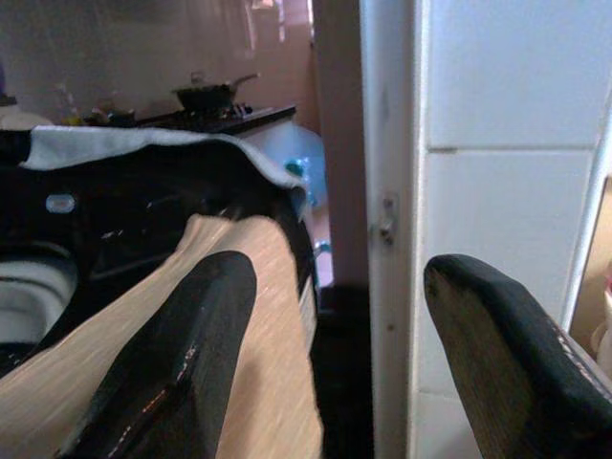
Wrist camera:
### Point 50,140: less than 58 centimeters from camera? True or false?
true

### Between point 233,327 and point 575,26, how far is it? Measure in centimeters.
29.0

### Okay, how far behind point 233,327 does point 428,120 sit? Measure in centimeters.
21.3

